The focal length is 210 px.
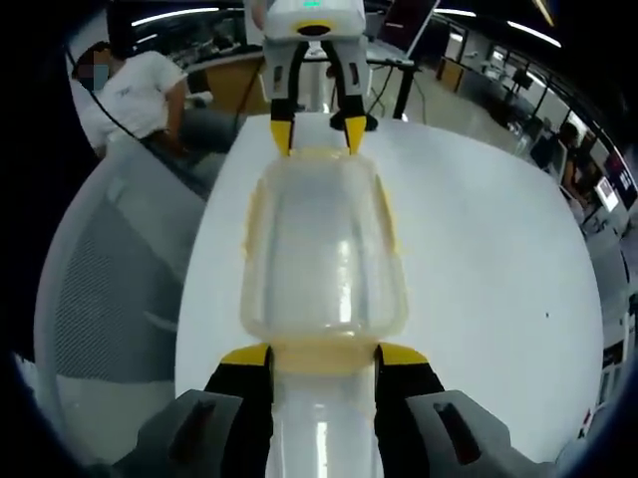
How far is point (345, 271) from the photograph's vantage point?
198 mm

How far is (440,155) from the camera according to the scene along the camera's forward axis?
1.209 ft

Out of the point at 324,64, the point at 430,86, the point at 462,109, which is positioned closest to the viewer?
the point at 324,64

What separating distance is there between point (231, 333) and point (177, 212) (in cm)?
18.3

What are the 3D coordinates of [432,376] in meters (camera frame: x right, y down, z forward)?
(0.046, 0.055, 0.068)

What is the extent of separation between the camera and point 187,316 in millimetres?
204

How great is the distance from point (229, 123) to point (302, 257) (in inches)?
30.00

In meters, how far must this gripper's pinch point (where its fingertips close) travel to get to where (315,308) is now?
0.051

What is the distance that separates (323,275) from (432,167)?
1.019 feet

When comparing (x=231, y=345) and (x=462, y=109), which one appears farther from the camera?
(x=462, y=109)

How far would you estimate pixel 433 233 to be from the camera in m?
0.271

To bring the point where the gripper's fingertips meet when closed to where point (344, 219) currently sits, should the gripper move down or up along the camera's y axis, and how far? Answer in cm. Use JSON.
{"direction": "up", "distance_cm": 8.3}

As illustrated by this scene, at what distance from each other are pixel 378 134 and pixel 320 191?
25.6 centimetres

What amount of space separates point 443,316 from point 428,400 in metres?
0.200

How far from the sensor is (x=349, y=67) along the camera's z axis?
14.2cm

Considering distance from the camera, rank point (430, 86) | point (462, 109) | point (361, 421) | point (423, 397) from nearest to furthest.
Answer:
1. point (423, 397)
2. point (361, 421)
3. point (462, 109)
4. point (430, 86)

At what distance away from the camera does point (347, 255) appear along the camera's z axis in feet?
0.675

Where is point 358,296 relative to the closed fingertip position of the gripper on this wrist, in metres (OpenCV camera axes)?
(0.021, -0.010, 0.057)

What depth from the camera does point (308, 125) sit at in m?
0.387

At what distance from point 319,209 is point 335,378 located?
0.180 metres

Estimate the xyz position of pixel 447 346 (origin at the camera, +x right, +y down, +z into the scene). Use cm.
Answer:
(14.7, 11.9, 19.7)

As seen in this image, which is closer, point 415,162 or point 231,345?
point 231,345

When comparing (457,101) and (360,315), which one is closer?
(360,315)

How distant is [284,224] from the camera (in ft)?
0.724

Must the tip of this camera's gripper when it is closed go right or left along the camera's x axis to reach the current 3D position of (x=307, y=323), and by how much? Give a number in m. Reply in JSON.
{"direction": "left", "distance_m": 0.024}

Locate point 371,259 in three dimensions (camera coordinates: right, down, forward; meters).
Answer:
(0.048, 0.014, 0.206)

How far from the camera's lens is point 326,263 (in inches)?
7.91
